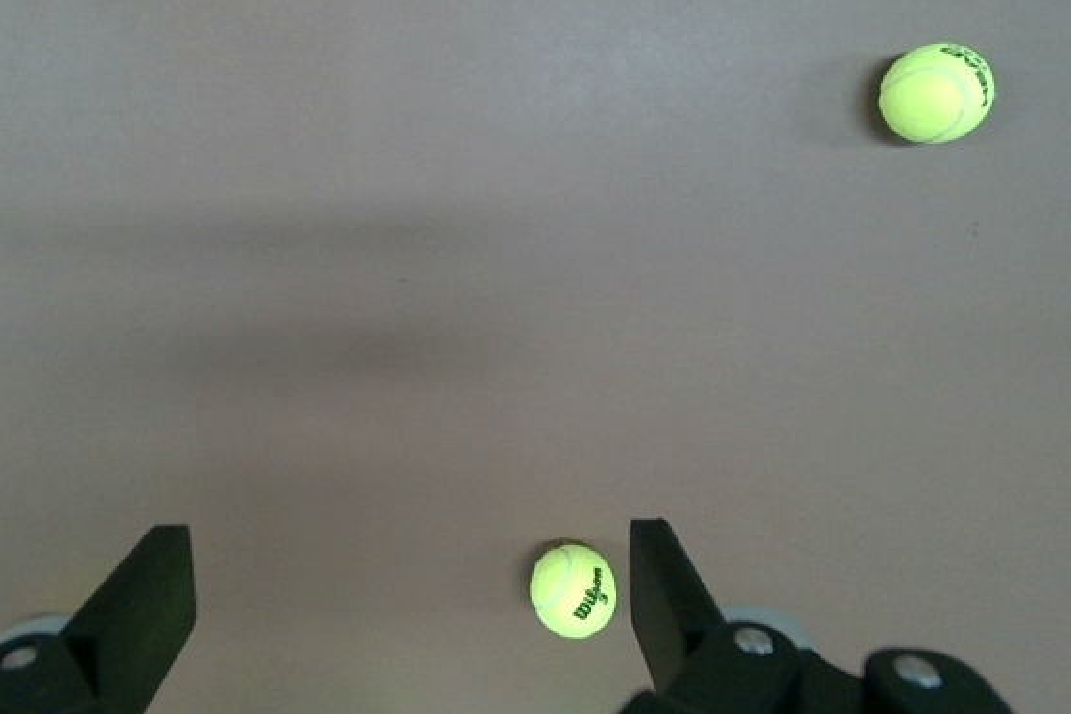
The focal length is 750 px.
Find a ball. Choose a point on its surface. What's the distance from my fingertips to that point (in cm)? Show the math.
Where the fingertips would meet: pixel (412, 532), depth: about 16.4 cm
Ball: pixel (937, 95), depth: about 48.0 cm
Forward = object depth - fingertip depth = 48.0 - 16.4 = 31.6 cm
Right of the fingertips: about 32.1 cm
Down from the fingertips: about -16.9 cm
Straight-line distance = sqrt(forward^2 + right^2 + down^2) = sqrt(31.6^2 + 32.1^2 + (-16.9)^2) = 48.1 cm
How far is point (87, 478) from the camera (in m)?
0.63
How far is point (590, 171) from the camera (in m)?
0.56
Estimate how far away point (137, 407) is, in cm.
61.8
